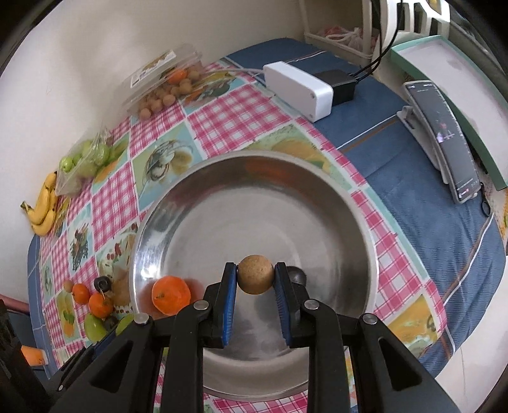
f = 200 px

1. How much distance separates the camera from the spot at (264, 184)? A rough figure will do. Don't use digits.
one hundred ninety-nine millimetres
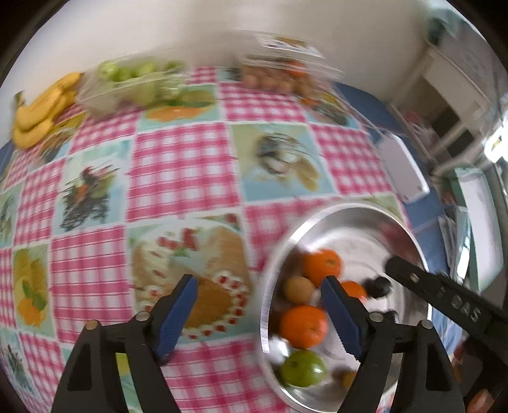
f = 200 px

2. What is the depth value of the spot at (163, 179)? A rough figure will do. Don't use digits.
one hundred ninety-two millimetres
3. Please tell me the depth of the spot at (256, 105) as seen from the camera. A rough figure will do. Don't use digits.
two hundred fifty-eight millimetres
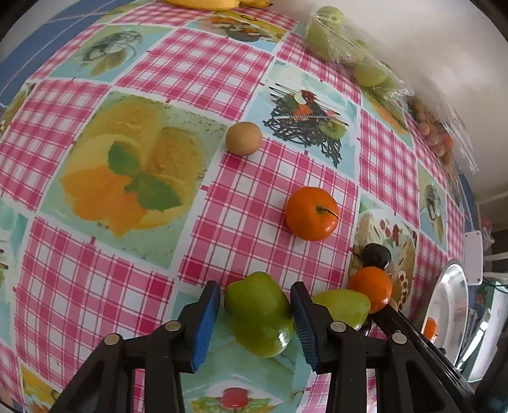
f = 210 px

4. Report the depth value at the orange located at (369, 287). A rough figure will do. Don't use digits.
one hundred twenty-eight millimetres
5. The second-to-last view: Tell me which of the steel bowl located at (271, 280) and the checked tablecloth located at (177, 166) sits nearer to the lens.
the steel bowl
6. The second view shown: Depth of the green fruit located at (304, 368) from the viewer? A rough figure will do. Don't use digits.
one hundred fifteen millimetres
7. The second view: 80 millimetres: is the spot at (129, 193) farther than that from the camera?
yes
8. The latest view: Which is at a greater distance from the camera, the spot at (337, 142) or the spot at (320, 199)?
the spot at (337, 142)
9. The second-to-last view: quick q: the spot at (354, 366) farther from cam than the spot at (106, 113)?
no
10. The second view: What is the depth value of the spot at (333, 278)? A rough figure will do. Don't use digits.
one hundred three millimetres
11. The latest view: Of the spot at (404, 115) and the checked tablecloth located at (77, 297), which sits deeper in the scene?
the spot at (404, 115)
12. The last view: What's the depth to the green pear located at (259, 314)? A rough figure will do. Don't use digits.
ninety-seven millimetres
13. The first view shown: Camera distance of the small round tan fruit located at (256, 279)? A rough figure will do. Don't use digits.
one hundred fourteen millimetres
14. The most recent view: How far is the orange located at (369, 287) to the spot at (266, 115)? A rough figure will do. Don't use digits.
one hundred sixty-four millimetres
